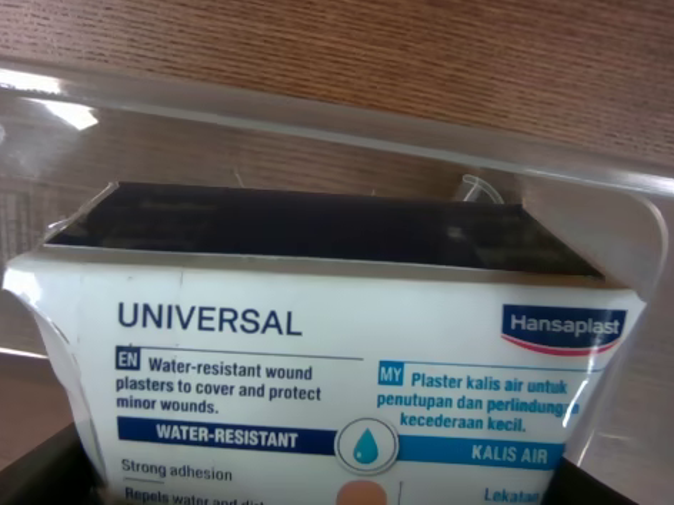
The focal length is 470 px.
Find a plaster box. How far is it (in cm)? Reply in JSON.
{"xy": [337, 347], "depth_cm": 5.8}
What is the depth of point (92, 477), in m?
0.071
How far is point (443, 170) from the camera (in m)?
0.179
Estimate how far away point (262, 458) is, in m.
0.062
